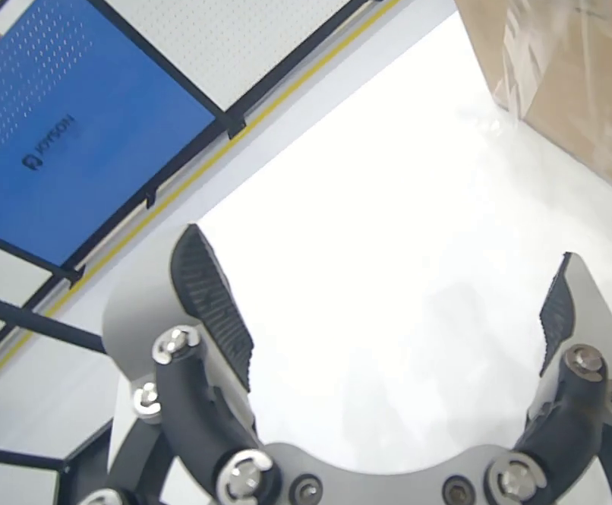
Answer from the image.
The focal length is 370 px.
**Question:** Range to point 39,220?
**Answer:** 8.0ft

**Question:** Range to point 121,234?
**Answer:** 8.6ft

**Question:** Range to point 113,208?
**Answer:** 8.3ft

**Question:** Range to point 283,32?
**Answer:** 6.9ft

